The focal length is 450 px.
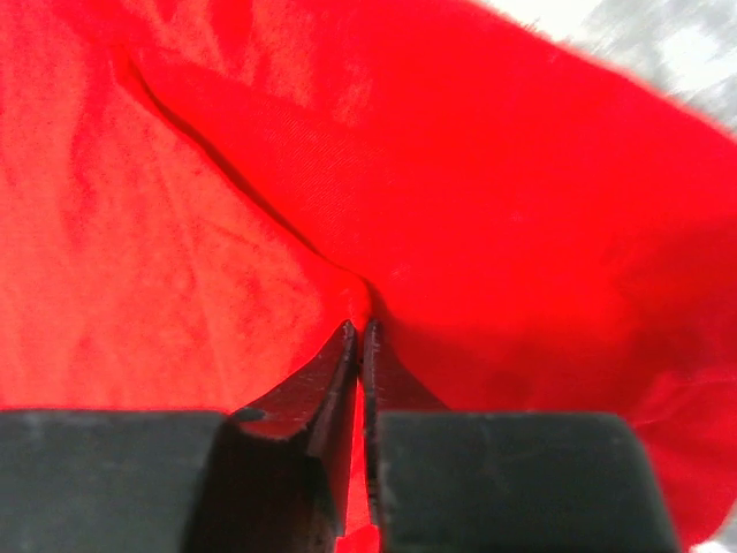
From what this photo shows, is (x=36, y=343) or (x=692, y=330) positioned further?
(x=36, y=343)

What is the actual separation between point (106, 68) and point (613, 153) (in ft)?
0.570

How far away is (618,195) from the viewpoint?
11.9cm

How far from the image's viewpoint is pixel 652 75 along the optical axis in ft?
0.343

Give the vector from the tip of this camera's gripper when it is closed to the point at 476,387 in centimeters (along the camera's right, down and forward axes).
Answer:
(3.9, 2.1, 0.7)

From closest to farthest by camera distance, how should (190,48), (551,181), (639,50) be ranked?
(639,50)
(551,181)
(190,48)

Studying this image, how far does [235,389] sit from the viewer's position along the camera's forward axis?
0.196m

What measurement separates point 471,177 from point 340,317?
0.067m

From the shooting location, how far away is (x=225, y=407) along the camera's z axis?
0.206 m

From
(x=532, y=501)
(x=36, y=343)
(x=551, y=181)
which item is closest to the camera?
(x=532, y=501)

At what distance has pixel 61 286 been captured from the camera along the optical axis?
21.8 cm

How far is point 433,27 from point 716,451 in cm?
14.4

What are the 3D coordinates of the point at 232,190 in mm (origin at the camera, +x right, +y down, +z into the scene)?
(-52, -30, 161)

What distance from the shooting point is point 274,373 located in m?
0.184

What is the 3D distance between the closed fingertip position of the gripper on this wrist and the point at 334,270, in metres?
0.024

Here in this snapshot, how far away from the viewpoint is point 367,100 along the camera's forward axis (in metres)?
0.133

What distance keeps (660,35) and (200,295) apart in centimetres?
17.1

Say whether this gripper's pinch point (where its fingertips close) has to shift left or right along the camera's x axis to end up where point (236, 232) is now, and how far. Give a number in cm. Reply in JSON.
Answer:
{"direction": "left", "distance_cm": 4.6}

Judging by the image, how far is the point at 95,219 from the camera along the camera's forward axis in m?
0.193

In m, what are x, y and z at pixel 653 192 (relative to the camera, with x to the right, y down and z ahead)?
(0.071, -0.021, 0.116)

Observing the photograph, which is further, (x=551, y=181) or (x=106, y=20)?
(x=106, y=20)

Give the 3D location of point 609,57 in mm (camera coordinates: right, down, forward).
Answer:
(55, -51, 106)

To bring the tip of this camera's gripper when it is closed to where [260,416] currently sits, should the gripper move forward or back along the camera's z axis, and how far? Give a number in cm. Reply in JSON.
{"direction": "back", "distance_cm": 7.6}

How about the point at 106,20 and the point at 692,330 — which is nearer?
the point at 692,330

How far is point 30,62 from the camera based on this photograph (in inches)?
6.88

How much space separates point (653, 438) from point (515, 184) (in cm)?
8.8

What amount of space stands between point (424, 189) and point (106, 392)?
20.7 cm
